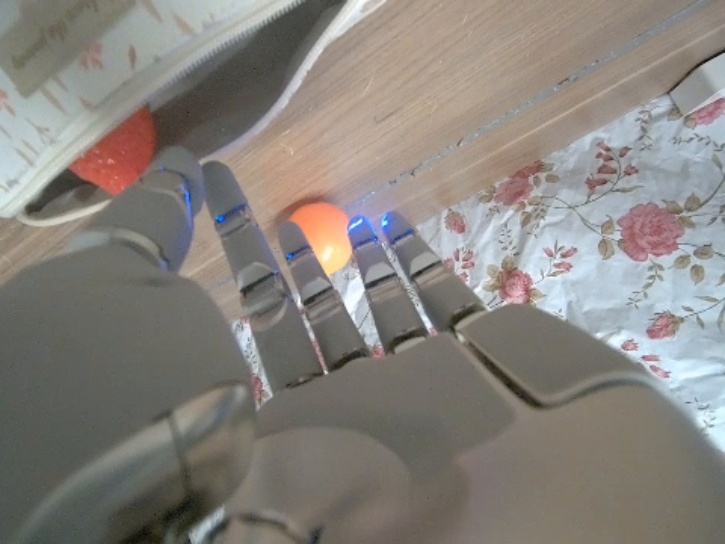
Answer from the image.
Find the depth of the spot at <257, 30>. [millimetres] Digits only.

159

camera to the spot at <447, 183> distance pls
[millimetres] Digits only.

510

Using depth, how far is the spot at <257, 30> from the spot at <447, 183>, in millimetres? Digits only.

392

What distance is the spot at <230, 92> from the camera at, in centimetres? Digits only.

16.6

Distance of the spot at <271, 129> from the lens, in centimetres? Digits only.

23.0

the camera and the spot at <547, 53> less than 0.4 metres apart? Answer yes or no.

Yes.

